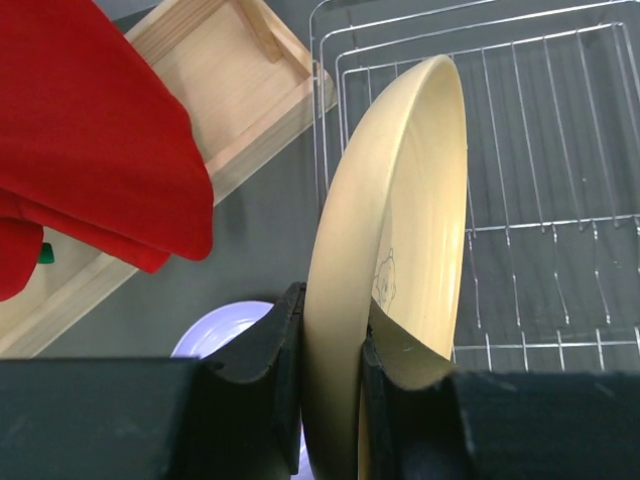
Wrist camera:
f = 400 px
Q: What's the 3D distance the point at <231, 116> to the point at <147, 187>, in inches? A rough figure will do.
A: 9
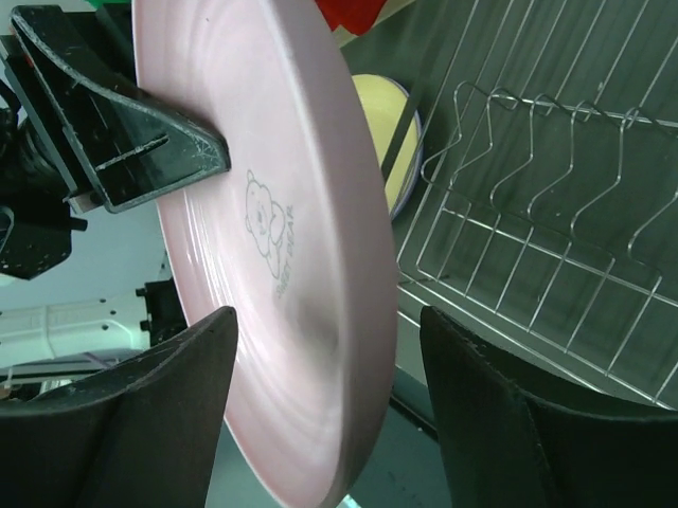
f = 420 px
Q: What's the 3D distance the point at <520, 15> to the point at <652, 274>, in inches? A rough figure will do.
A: 10
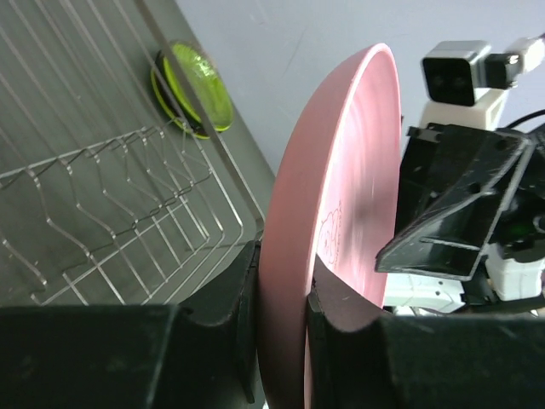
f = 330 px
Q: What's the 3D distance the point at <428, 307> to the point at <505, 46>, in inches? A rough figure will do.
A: 19
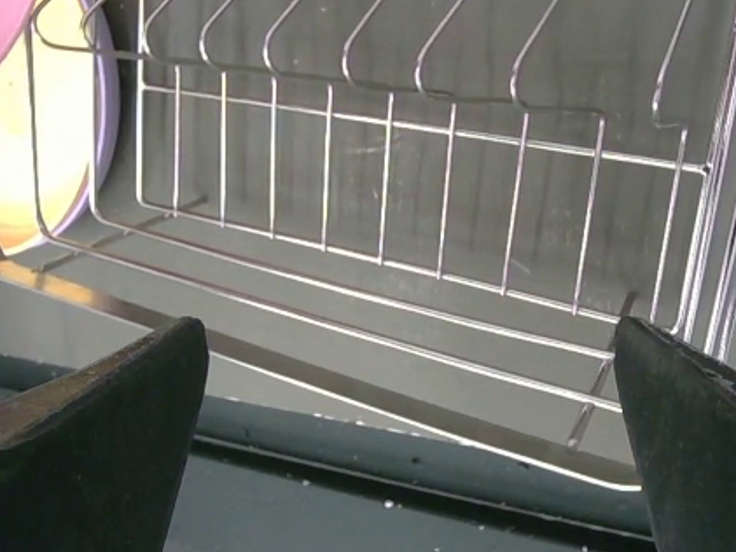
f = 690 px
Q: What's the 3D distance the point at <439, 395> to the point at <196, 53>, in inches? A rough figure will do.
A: 9
